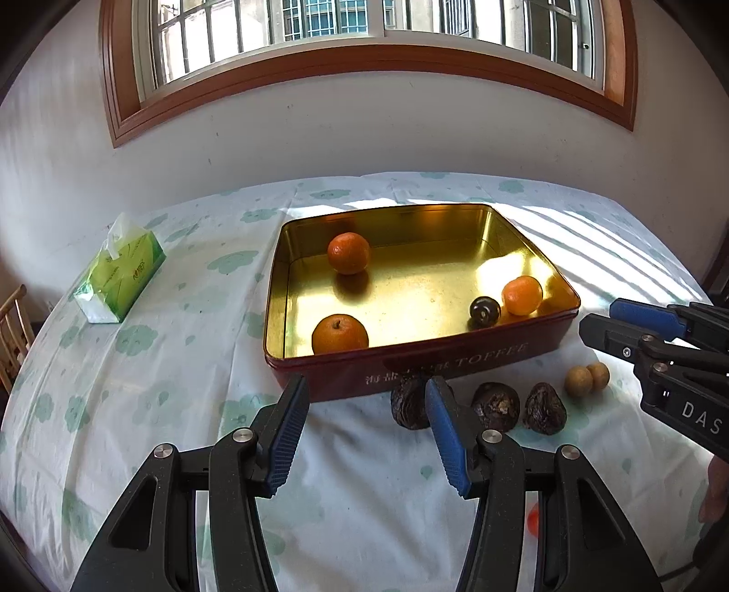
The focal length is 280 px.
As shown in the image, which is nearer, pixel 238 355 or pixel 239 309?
pixel 238 355

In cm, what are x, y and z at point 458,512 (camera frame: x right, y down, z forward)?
(5.4, 11.9, 12.5)

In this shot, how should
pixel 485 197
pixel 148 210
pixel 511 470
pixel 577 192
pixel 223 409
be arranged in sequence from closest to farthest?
pixel 511 470 < pixel 223 409 < pixel 485 197 < pixel 577 192 < pixel 148 210

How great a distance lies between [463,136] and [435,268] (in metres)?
0.467

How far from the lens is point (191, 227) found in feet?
1.339

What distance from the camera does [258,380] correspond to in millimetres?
198

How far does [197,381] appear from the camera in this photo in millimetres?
196

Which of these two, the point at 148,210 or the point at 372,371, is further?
the point at 148,210

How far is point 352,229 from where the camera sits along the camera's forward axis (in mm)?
292

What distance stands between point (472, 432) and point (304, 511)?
11.9 cm

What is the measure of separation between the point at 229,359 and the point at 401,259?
0.197 m

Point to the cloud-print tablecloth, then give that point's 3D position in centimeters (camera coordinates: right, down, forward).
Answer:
[137, 355], at (-23.5, 4.9, 21.4)

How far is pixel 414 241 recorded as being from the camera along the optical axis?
1.030 feet

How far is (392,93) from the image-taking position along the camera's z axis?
475mm

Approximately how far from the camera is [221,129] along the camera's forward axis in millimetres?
506

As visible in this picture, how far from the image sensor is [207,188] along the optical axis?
1.993 feet

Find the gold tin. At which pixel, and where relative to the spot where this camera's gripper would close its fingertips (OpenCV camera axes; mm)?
(425, 277), offset (60, -65, 143)

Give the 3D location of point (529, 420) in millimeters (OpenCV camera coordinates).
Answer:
(104, 72, 146)

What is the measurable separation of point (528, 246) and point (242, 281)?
297 millimetres
